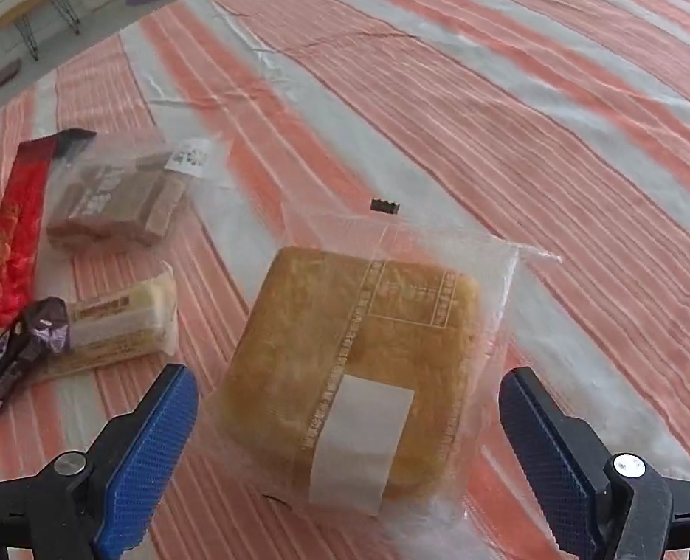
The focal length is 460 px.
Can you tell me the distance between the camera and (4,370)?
173 millimetres

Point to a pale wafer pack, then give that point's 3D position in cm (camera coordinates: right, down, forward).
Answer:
(122, 328), at (-9.8, 2.3, 18.4)

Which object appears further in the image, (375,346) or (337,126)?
(337,126)

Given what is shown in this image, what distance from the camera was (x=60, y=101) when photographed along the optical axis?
1.151 feet

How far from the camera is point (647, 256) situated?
0.176m

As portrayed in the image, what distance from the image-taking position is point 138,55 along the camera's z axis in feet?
1.192

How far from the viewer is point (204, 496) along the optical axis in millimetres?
158

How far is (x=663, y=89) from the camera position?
231mm

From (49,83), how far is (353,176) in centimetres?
39.2

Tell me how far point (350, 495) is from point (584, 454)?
64 mm

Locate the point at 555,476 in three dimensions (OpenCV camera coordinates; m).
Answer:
(0.042, 0.040, 0.078)

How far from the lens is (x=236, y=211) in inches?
9.07

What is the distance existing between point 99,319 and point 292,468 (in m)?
0.128

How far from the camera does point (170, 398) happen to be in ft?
0.324

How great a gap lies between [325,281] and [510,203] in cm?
11.2

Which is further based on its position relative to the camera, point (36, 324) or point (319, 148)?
point (319, 148)

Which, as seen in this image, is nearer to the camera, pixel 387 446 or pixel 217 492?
pixel 387 446

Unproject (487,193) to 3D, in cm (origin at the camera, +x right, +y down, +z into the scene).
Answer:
(6.9, -4.1, 21.0)

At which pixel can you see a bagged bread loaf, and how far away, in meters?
(357, 342), 0.128 meters
